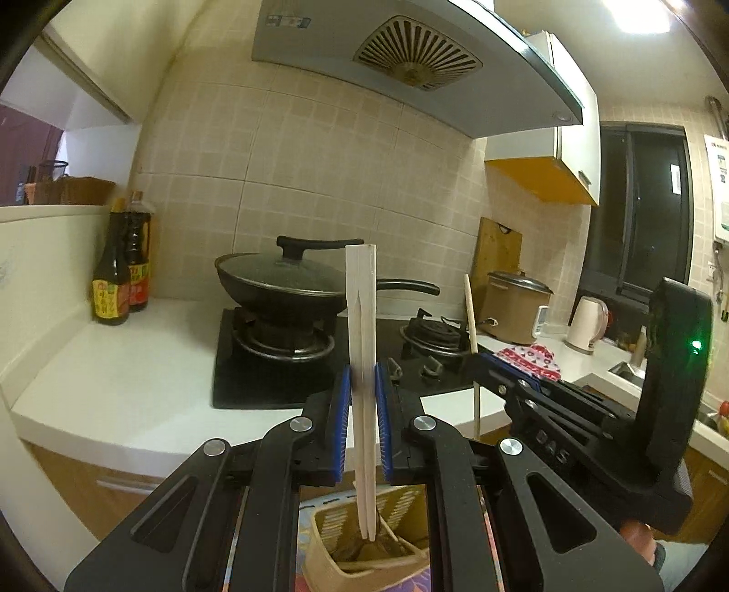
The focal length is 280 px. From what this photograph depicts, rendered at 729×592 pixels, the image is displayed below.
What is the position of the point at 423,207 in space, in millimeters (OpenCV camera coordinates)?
(211, -341, 958)

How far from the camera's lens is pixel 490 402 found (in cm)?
48.3

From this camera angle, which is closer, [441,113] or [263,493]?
[263,493]

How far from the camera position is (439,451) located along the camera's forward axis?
0.211ft

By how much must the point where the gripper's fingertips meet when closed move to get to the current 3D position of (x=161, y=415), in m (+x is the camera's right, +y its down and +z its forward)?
(-0.260, 0.111, 0.137)

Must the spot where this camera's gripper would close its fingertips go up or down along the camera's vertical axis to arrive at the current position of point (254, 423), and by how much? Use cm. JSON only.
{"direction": "down", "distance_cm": 12.3}

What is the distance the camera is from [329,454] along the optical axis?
0.068 metres

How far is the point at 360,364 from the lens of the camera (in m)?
0.120

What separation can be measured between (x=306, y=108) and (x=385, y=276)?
62.8cm

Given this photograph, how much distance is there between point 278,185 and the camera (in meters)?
0.740

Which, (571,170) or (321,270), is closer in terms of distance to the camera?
(321,270)

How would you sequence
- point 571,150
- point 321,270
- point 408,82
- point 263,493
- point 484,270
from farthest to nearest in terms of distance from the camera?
point 484,270, point 571,150, point 408,82, point 321,270, point 263,493

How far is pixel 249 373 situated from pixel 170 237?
521mm

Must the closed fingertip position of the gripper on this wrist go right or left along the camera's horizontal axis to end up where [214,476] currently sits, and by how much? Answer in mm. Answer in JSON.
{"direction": "left", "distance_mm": 38}

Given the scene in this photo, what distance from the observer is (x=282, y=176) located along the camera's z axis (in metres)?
0.735

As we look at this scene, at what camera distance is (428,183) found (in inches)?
36.96

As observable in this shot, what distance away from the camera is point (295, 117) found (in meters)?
0.691

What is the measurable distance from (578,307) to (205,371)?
55.10 inches

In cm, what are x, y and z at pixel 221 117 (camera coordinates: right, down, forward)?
(-41.4, -53.4, 59.9)

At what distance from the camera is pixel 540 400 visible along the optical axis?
116 mm

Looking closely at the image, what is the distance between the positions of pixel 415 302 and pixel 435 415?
66.8 centimetres

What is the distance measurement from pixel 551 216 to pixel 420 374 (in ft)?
4.146

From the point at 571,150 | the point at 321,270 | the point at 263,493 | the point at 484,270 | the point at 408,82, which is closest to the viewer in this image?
the point at 263,493

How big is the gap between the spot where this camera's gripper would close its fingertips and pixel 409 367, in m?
0.464

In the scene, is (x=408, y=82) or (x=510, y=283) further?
(x=510, y=283)

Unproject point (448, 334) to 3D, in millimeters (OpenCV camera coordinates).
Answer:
(225, 88, 724)

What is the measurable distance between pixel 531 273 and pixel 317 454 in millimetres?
1578
